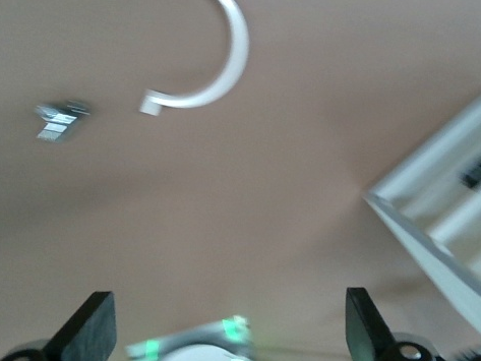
Q1. How far is the curved strip displaced vertically from the end effector's aim, in the end effector frame?
A1. Target offset 9.5 cm up.

Q2. left or right to line up w/ the curved strip?
A2. Pretty sure it's left.

